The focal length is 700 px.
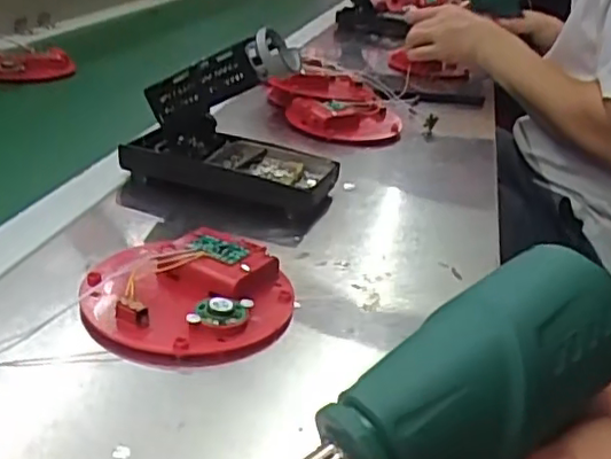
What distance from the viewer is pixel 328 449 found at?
0.165 metres

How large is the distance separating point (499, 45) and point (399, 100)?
254mm

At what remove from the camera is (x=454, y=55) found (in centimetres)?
100.0

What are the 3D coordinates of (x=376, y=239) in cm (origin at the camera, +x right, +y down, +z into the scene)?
(5.4, 0.7, 52.5)

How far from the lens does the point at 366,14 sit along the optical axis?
127.8 cm

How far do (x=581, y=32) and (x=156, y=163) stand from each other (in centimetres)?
58.0

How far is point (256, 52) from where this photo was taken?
52.4 cm

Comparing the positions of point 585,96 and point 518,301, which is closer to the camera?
point 518,301

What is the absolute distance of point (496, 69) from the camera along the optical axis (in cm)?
99.7

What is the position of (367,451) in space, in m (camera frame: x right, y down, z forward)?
(0.014, 0.051, 0.158)

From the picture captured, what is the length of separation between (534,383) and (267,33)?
0.404 m

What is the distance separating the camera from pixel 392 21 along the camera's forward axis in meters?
1.266

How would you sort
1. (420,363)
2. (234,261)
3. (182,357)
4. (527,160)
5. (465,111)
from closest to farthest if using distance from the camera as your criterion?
(420,363) < (182,357) < (234,261) < (465,111) < (527,160)

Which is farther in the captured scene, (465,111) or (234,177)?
(465,111)

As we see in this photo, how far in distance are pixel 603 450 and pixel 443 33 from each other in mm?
873

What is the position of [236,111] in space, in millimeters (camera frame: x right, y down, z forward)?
(-75, -128, 765)

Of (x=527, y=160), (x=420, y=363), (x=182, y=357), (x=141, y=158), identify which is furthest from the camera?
(x=527, y=160)

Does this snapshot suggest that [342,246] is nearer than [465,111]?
Yes

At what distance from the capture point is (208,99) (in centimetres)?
57.1

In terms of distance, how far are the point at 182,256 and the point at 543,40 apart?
35.30 inches

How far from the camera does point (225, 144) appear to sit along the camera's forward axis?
0.602 meters

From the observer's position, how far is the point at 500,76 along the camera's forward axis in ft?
3.283

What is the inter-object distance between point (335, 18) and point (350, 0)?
4.55 inches
